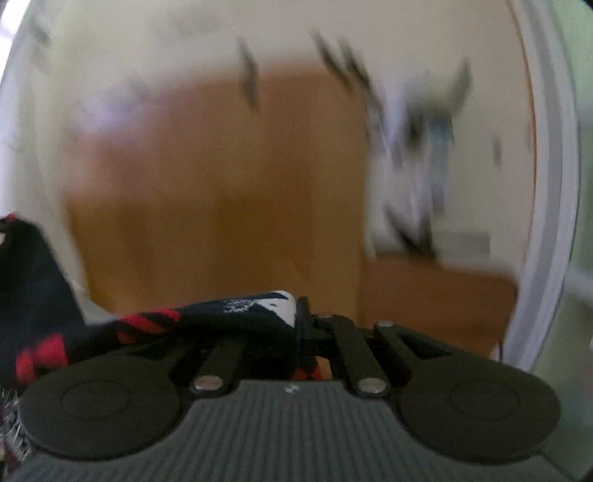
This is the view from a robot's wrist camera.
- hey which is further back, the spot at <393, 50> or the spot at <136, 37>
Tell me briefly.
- Probably the spot at <136, 37>.
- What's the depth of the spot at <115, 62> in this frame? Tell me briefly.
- 52.6 centimetres from the camera.
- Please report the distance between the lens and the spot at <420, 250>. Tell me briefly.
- The camera is 49.7 centimetres from the spot at <420, 250>.
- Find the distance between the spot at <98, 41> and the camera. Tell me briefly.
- Roughly 52.1 centimetres from the viewpoint.
